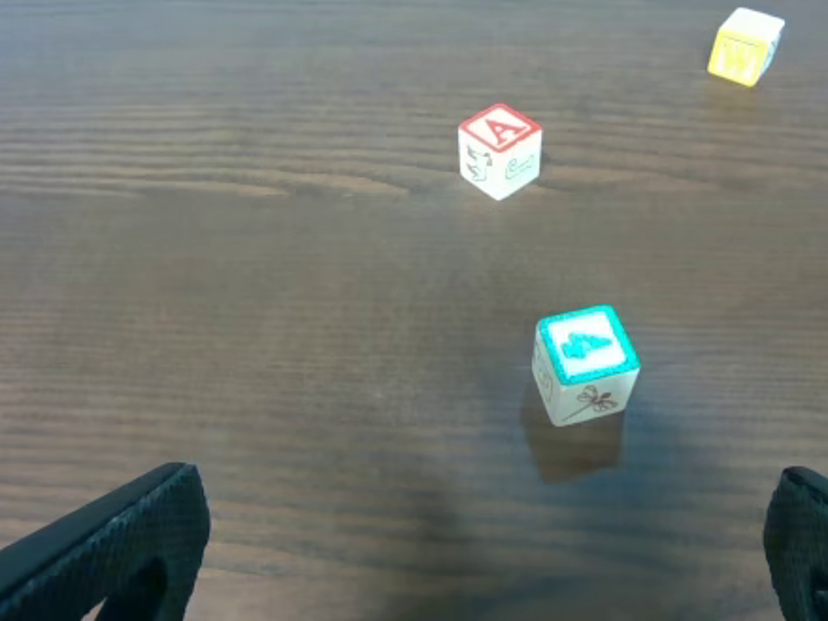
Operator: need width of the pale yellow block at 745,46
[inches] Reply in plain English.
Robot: The true width of the pale yellow block at 745,46 is 1.3 inches.
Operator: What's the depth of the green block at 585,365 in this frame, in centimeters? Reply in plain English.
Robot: The green block at 585,365 is at a depth of 21.1 centimeters.
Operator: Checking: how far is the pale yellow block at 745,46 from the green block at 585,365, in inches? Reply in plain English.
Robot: The distance from the pale yellow block at 745,46 to the green block at 585,365 is 9.7 inches.
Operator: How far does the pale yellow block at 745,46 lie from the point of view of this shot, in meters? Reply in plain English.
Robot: In camera coordinates, the pale yellow block at 745,46 has a depth of 0.353 meters.
